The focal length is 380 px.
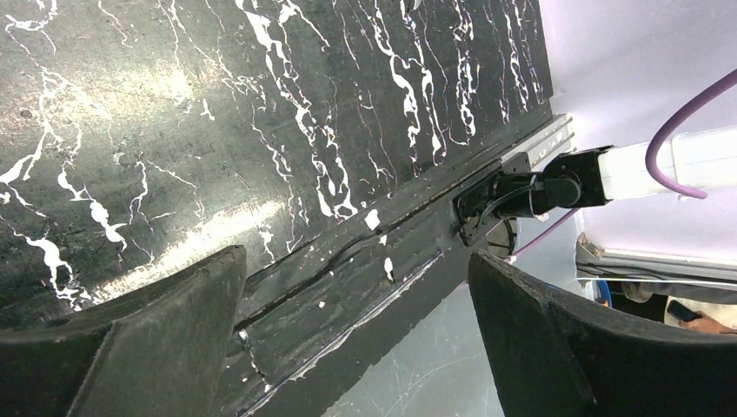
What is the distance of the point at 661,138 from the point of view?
0.36 meters

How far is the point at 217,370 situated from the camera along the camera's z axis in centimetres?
12.3

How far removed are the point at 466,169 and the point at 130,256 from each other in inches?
15.53

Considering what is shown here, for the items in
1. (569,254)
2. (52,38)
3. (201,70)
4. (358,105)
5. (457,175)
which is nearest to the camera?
(52,38)

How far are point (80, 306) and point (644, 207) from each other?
815 millimetres

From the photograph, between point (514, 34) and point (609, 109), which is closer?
point (514, 34)

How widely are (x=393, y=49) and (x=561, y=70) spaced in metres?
0.42

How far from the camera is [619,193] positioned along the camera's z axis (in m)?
0.40

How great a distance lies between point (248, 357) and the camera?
309 mm

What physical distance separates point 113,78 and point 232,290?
0.19 m

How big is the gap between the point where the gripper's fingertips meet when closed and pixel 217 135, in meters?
0.19

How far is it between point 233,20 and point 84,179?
15.9cm

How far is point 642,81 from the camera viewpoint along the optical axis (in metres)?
0.59

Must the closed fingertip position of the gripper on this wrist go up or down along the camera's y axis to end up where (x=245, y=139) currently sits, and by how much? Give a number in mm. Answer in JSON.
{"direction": "up", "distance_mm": 76}

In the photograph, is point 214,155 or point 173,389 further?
point 214,155

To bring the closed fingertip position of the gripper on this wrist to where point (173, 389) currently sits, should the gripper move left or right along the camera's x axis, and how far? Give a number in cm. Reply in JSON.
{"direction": "left", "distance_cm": 4.5}

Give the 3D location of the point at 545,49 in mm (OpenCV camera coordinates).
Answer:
(314, -279, 637)

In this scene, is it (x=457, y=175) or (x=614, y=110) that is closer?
(x=457, y=175)

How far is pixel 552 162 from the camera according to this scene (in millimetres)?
452

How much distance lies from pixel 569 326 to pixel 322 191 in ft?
0.93

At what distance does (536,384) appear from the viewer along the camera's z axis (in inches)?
3.65

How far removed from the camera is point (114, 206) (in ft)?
0.80

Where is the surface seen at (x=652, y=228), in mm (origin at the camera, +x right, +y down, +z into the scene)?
(528, 29, 675)

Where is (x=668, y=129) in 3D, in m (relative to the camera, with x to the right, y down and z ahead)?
(0.300, -0.081, 0.363)

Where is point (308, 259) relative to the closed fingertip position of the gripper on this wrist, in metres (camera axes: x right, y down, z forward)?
(-0.046, 0.026, 0.197)

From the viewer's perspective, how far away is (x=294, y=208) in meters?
0.33

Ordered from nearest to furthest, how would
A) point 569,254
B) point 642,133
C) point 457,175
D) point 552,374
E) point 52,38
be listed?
point 552,374
point 52,38
point 457,175
point 642,133
point 569,254
